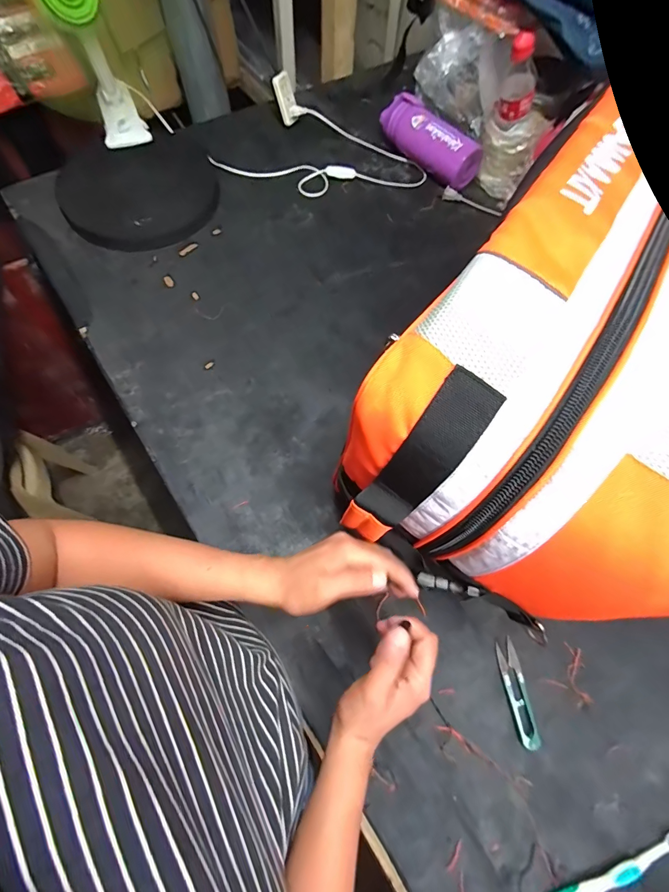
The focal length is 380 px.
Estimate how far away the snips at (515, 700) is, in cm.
41.6
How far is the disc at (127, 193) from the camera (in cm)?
70.6
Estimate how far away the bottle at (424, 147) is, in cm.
76.4
